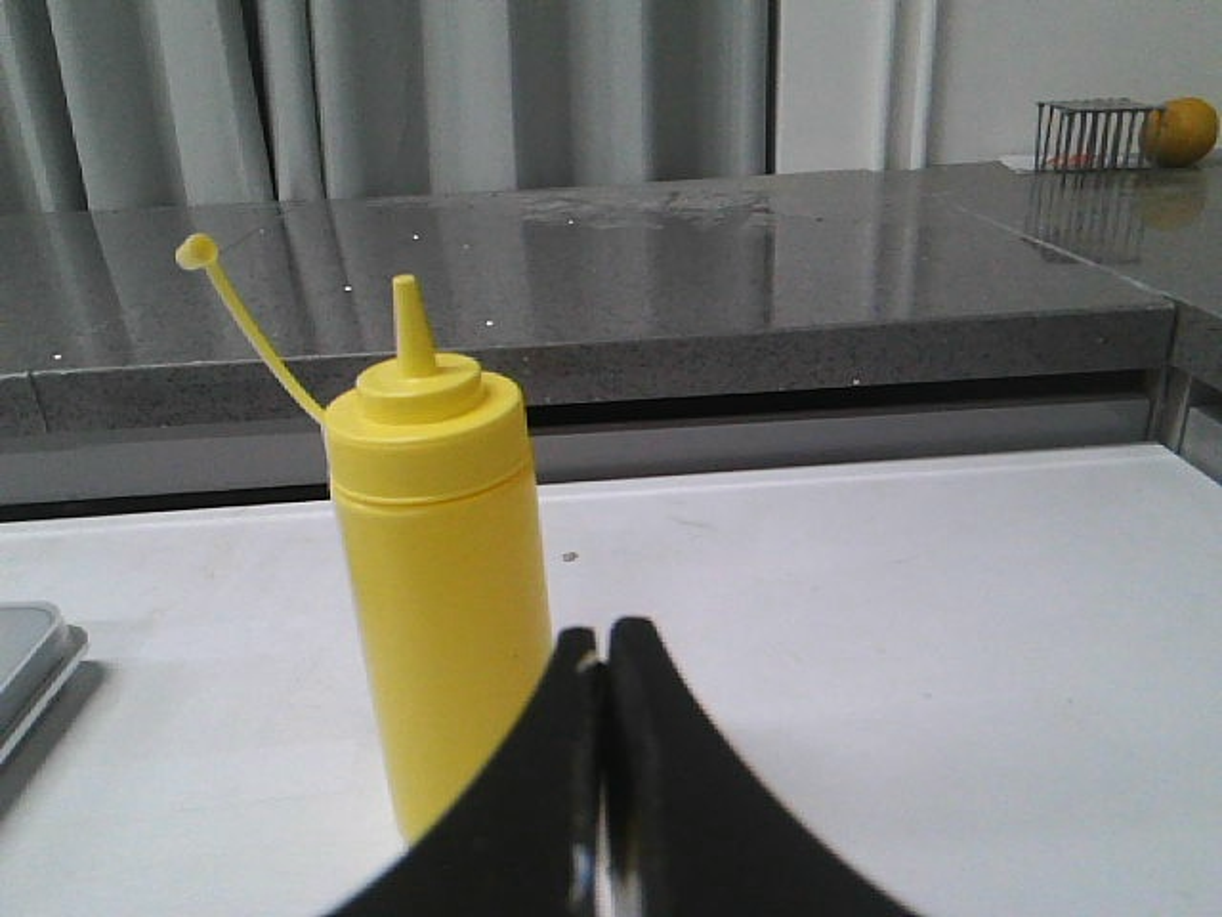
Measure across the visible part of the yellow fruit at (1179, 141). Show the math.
Real size ≈ 6.7 cm
Edges: (1179, 100), (1179, 165)
Size in pixels = 165 - 100 = 65 px
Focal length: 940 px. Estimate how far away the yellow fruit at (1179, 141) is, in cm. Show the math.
Depth = focal length × real size / size in pixels = 940 × 6.7 / 65 = 96.9 cm
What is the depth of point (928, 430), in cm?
60.6
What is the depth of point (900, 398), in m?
0.608
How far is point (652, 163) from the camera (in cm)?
115.2
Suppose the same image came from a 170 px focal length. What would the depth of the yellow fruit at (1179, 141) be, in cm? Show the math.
Depth = focal length × real size / size in pixels = 170 × 6.7 / 65 = 17.5 cm
